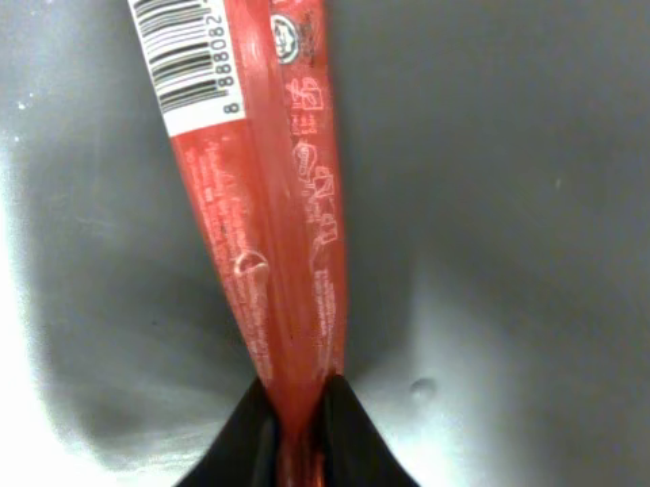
The point at (178, 415) sits 95 millimeters from the camera.
In terms of distance to the camera, between the point at (241, 261) and the point at (623, 424) the larger belongs to the point at (623, 424).
The segment joining the point at (345, 390) and the point at (178, 415) has a length of 39 millimeters.
The depth of the point at (345, 390) is 85 millimeters.
